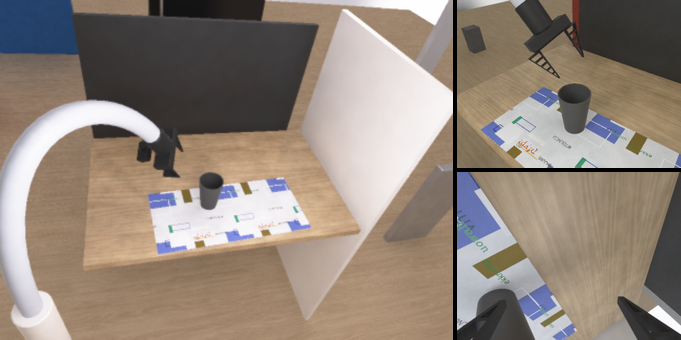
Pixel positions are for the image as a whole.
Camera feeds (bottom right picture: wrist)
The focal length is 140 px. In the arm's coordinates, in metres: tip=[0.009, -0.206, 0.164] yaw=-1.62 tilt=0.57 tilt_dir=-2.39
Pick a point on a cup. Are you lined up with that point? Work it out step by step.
Cup: at (511, 318)
Spot straight below the gripper: (527, 236)
Offset right in the image ≈ -0.048 m
Offset up in the image ≈ -0.074 m
Image right, in the arm's axes = (cos(yaw), sin(yaw)) = (cos(-1.62), sin(-1.62)) = (-0.049, -0.999)
Image up, in the arm's axes = (-sin(yaw), cos(yaw)) = (0.999, -0.049)
Move = offset right * image right + offset up * image up = -0.048 * (-0.049, -0.999) + (-0.074) * (0.999, -0.049) = (-0.072, 0.052) m
New position = tip + move = (0.009, -0.206) + (-0.072, 0.052) = (-0.063, -0.154) m
Distance to move = sqrt((-0.072)^2 + 0.052^2) = 0.089 m
Lined up (within 0.02 m)? 0.089 >= 0.02, so no
